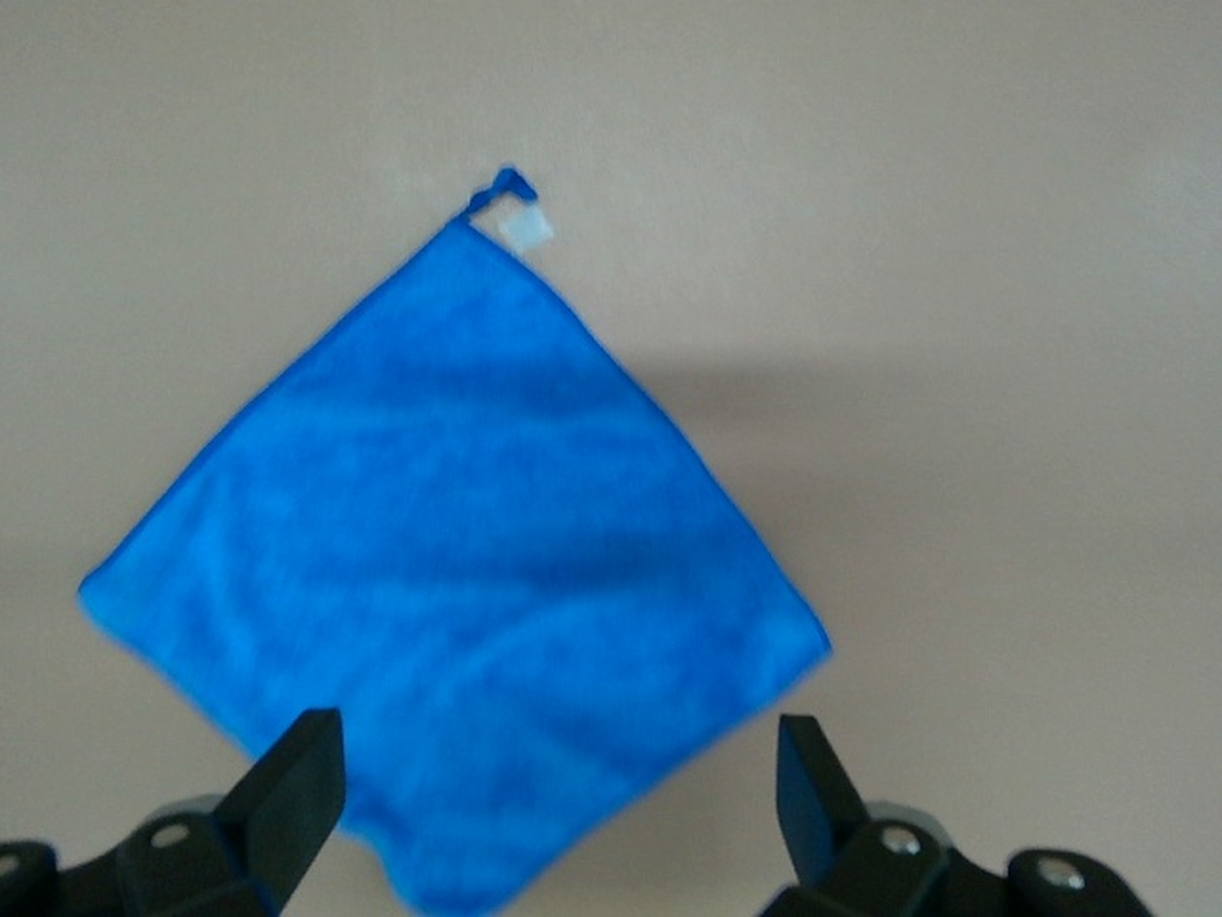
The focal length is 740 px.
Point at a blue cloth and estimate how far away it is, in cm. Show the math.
Position in the image: (451, 535)
Edges: (285, 372), (657, 780)
Size in pixels = √((657 - 285)² + (780 - 372)²) = 552 px
True size ≈ 28.9 cm
Depth = focal length × true size / size in pixels = 740 × 28.9 / 552 = 38.7 cm
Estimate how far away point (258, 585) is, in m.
0.379
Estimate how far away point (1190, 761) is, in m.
0.407
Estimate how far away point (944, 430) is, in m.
0.369
